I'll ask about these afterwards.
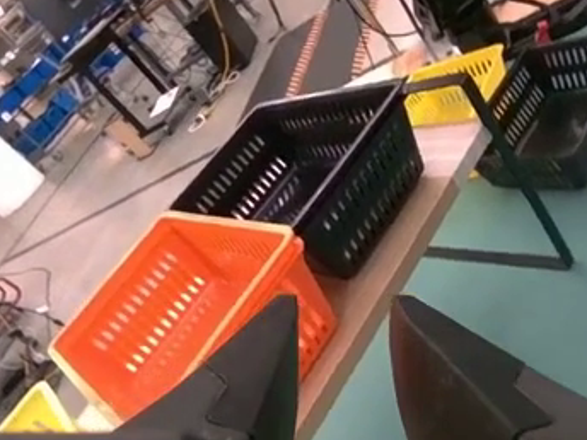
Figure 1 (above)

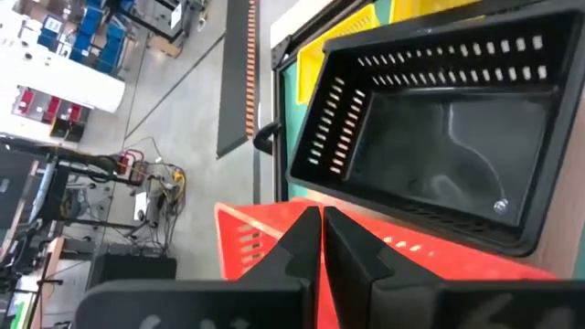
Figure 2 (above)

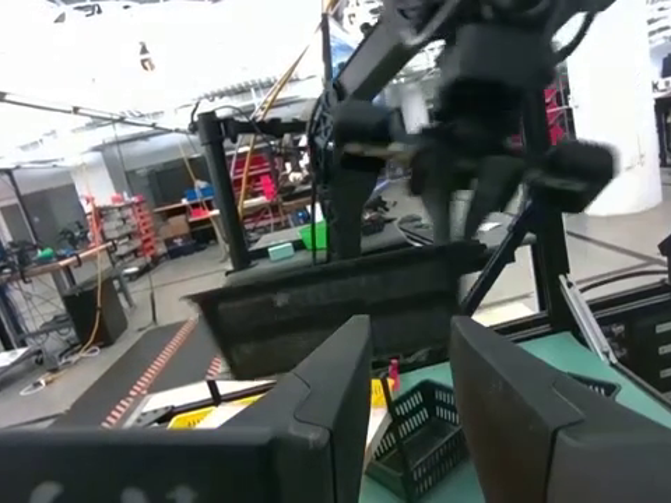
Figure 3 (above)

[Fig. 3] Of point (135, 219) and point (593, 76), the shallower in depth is point (593, 76).
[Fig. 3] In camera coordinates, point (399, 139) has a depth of 29.7 centimeters.
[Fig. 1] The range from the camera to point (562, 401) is 6.4 centimeters.
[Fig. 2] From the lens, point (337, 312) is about 8.4 centimeters away.
